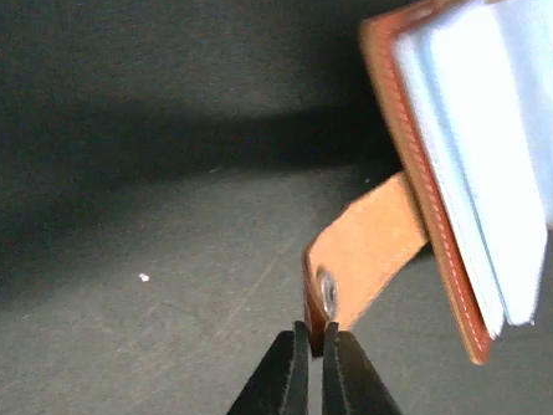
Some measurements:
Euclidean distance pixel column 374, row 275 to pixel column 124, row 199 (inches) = 2.7
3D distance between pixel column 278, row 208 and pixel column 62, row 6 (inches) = 3.2
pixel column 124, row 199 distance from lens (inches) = 5.3
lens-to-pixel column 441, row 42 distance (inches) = 4.5
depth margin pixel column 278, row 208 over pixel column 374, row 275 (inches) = 1.1
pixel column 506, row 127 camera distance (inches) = 5.1
